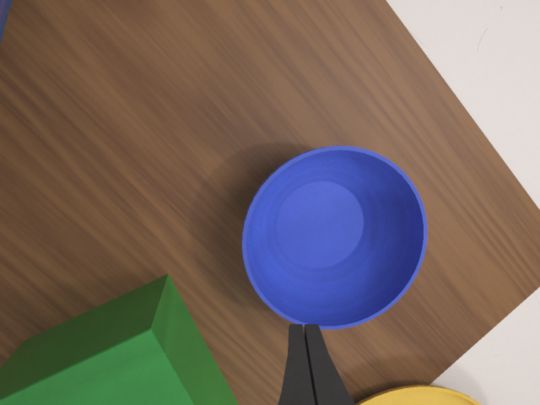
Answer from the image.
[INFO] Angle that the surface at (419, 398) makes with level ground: 14 deg
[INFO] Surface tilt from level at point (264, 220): 45 deg
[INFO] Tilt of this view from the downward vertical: 13 deg
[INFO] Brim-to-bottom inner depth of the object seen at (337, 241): 0.03 meters
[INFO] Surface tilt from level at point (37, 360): 90 deg
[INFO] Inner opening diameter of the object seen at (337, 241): 0.08 meters
